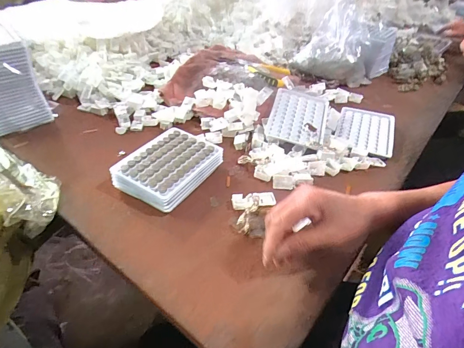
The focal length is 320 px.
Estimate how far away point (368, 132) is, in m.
0.567
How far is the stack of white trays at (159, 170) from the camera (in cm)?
44.3
